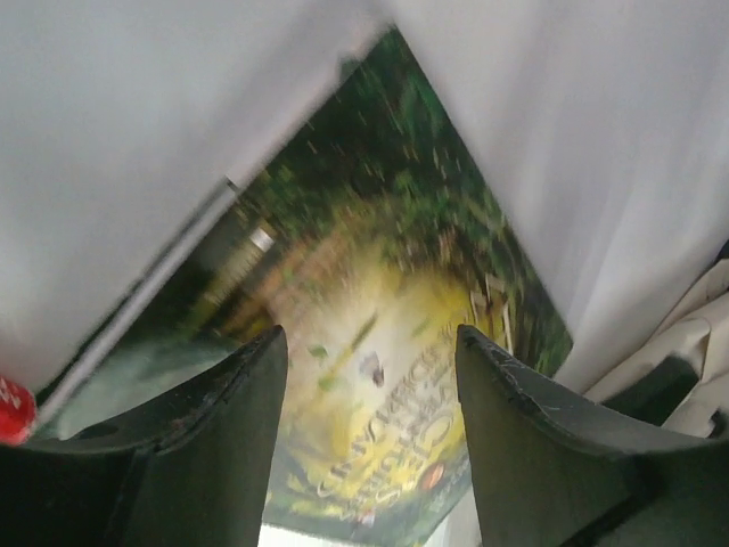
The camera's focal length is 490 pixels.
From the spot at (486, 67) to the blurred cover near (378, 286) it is 8.5 cm.
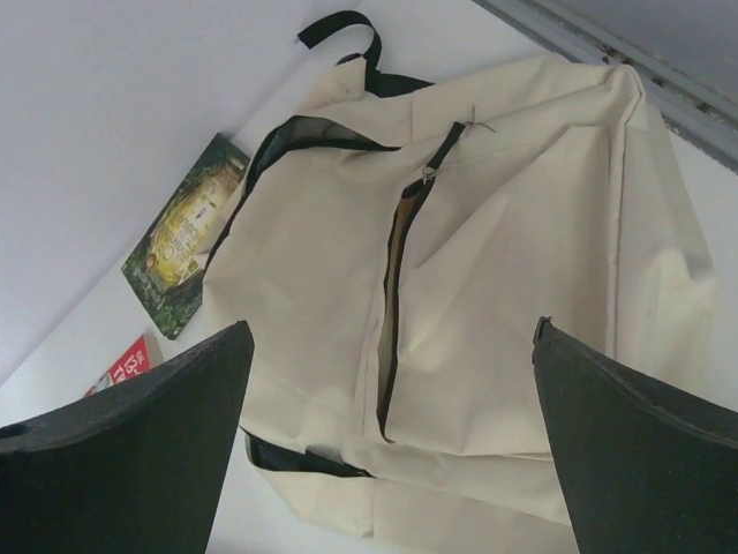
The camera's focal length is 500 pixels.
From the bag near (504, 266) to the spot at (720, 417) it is 27.4 cm.
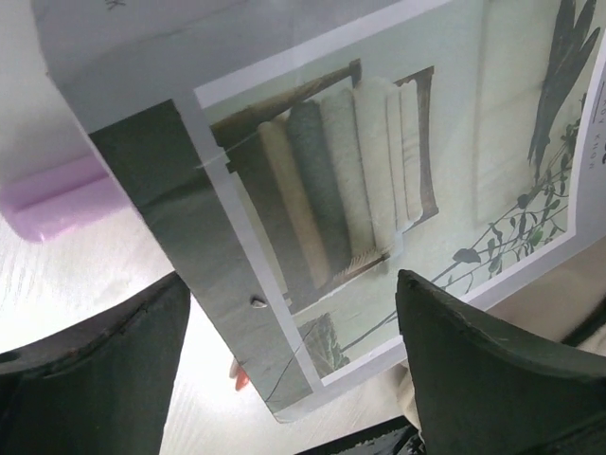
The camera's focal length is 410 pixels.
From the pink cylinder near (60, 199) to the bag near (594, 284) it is 36.1 cm.
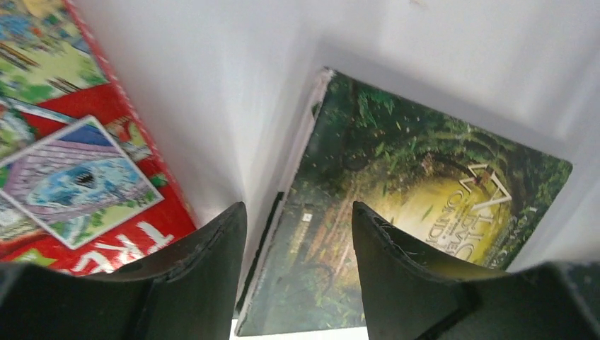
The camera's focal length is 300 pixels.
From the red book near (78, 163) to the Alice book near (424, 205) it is 16.8 cm.
